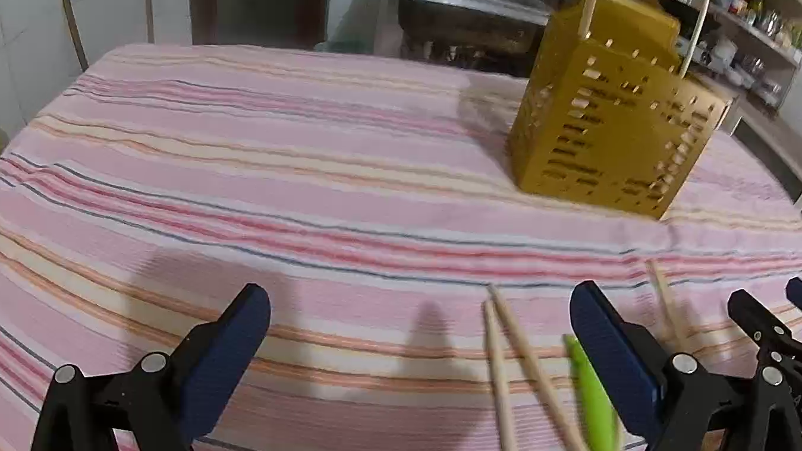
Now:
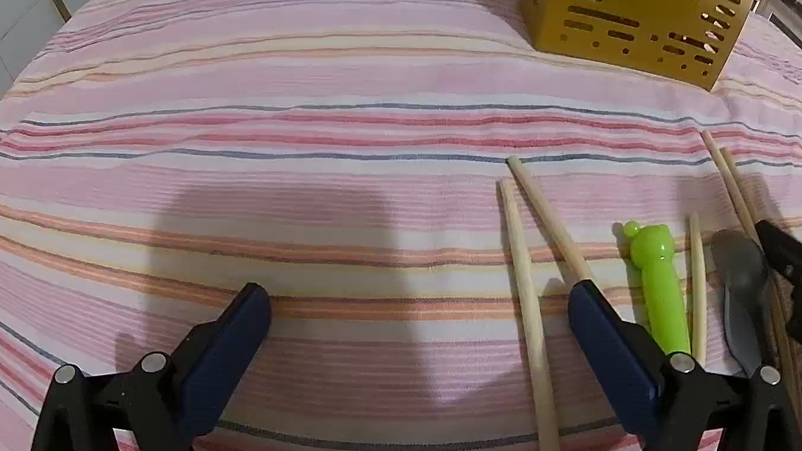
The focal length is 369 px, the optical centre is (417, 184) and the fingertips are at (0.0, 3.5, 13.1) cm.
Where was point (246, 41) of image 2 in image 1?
[282, 153]
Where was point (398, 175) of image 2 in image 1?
[412, 292]
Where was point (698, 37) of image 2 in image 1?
[651, 181]
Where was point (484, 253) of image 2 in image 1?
[471, 351]
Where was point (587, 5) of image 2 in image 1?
[563, 159]
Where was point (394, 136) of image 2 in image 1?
[410, 262]
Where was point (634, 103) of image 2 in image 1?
[590, 239]
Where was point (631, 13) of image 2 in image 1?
[597, 165]
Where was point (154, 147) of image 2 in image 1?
[209, 238]
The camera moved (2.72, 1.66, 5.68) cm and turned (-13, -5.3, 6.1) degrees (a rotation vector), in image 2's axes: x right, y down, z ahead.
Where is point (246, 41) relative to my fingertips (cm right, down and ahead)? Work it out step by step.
Same point in image 1: (282, 153)
Lens distortion: too large to triangulate
Estimated depth ≈ 19.7 cm
Right of the camera ≈ -10.6 cm
Down from the camera ≈ -8.8 cm
From the fingertips = (right, down, depth) - fingertips = (-10.6, -8.8, 19.7) - (0.0, 3.5, 13.1) = (-10.6, -12.3, 6.6) cm
If I closed now, would that point be between the fingertips? no
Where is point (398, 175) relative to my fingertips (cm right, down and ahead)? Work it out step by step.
Same point in image 1: (412, 292)
Lens distortion: small
Corrected for the turn = (412, 292) rotated by (13, 5.3, -6.1) degrees = (453, 204)
Shift in x = 453 - 398 = 55 px
Pixels from centre = 453 - 417 = 36 px
Depth = (focal length · move right - pixels from centre · move ahead) / shift = (369 · 2.72 - 36 · 5.68) / 55 = (1003.68 - 204.48) / 55 = 799.2 / 55 = 14.5 cm
Right of the camera = (x - centre x) · depth / focal length = (398 - 417) · 14.5 / 369 = -0.7 cm
Down from the camera = (y - centre y) · depth / focal length = (175 - 184) · 14.5 / 369 = -0.4 cm
From the fingertips = (right, down, depth) - fingertips = (-0.7, -0.4, 14.5) - (0.0, 3.5, 13.1) = (-0.7, -3.9, 1.4) cm
If I closed now, would that point be between the fingertips? no
